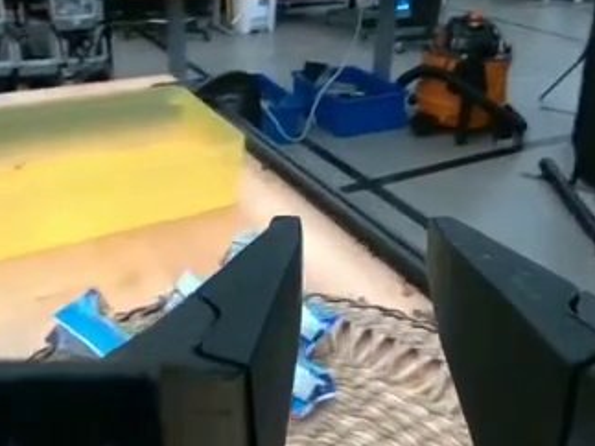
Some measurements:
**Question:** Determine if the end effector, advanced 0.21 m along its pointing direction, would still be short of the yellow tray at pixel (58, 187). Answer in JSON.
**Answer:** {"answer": true}

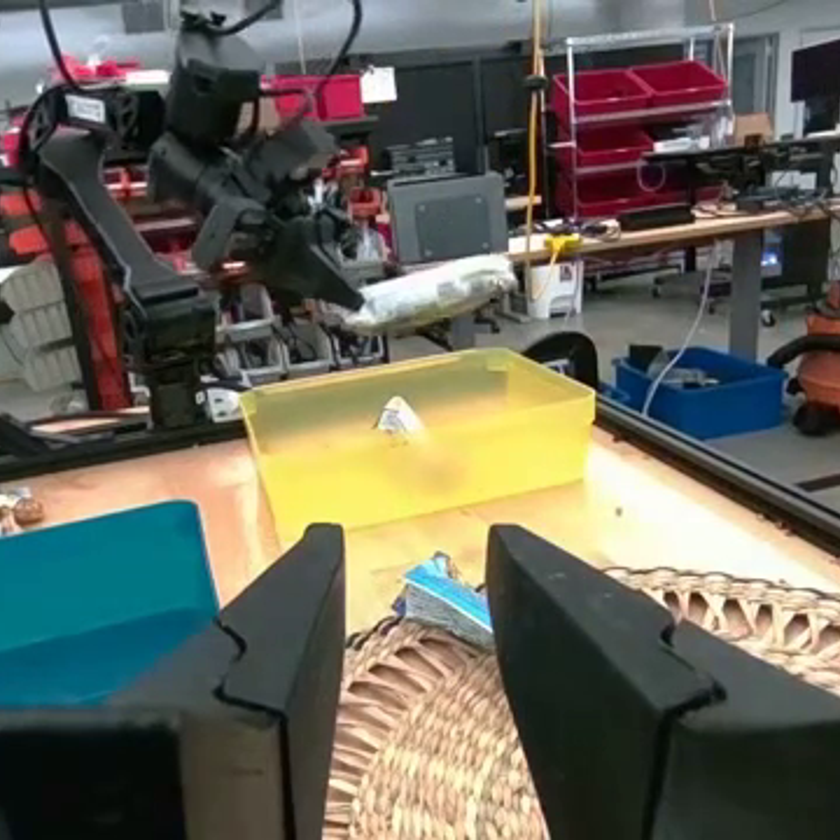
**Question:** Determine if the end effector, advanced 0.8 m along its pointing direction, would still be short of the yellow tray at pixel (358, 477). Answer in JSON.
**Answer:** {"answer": false}

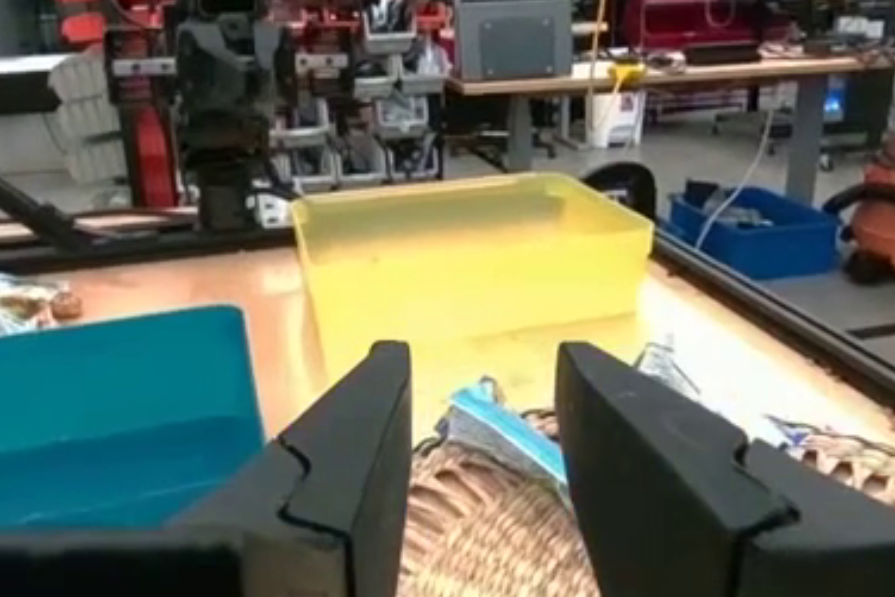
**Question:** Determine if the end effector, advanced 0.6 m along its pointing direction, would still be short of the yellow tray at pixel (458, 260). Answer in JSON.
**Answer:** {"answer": false}

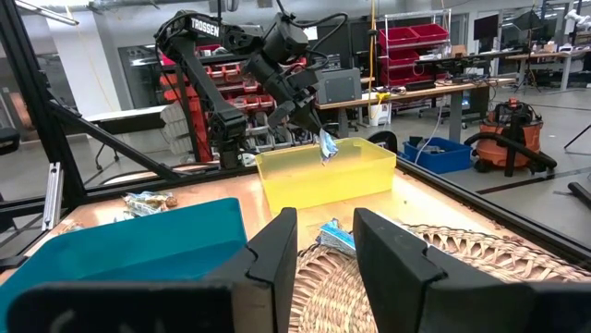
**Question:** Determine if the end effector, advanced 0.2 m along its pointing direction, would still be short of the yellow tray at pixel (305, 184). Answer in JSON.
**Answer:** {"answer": true}

